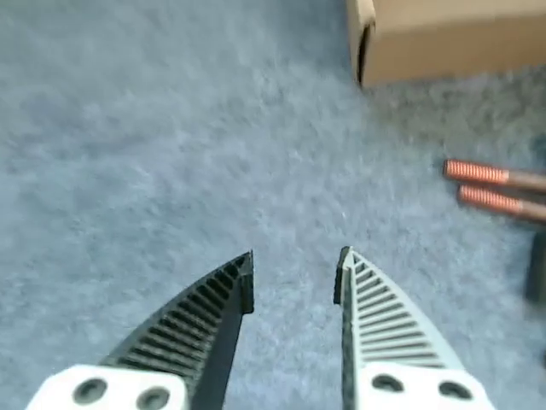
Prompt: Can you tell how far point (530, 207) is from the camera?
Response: 18.4 cm.

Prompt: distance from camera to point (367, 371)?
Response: 7.5 cm.

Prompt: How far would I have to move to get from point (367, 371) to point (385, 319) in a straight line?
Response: 2.0 cm.

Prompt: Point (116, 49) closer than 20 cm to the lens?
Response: No.

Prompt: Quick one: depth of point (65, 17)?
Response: 24.5 cm.

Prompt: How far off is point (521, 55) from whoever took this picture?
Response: 18.3 cm.

